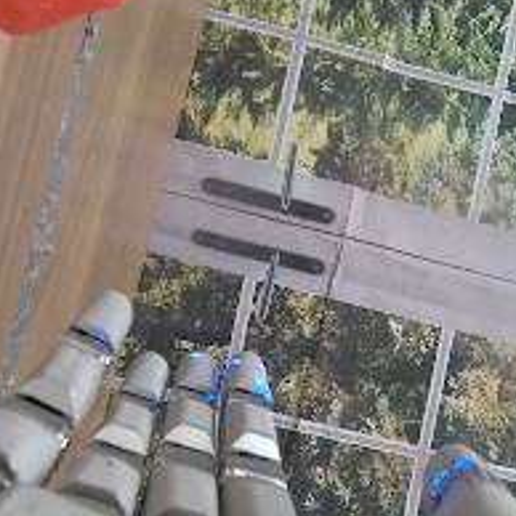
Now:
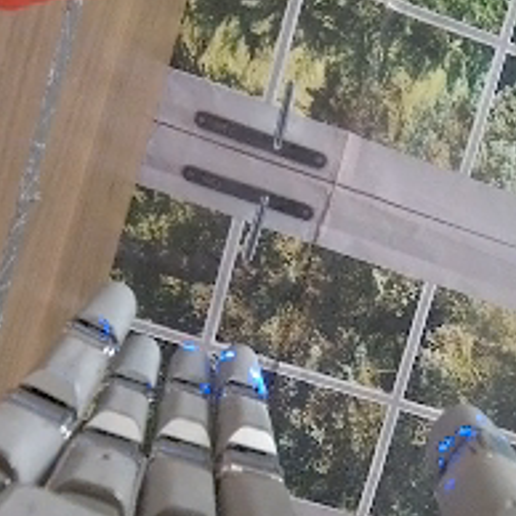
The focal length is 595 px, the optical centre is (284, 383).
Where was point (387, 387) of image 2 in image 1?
[412, 438]
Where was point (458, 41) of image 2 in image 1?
[455, 94]
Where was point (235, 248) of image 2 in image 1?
[248, 307]
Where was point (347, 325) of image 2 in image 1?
[366, 377]
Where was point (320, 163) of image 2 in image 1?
[328, 218]
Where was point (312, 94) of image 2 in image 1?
[316, 153]
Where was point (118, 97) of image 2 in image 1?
[128, 160]
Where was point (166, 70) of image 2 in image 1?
[172, 142]
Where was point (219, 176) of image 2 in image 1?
[229, 238]
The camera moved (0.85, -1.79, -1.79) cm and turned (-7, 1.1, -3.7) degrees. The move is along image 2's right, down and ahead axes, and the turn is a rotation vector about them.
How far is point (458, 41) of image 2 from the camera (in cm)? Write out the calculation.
In image 1: (455, 94)
Lens distortion: small, but non-square pixels can throw off triangulation
Depth ≈ 55.4 cm
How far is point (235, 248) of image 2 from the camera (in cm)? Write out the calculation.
In image 1: (248, 307)
Lens distortion: small, but non-square pixels can throw off triangulation
Depth ≈ 56.1 cm
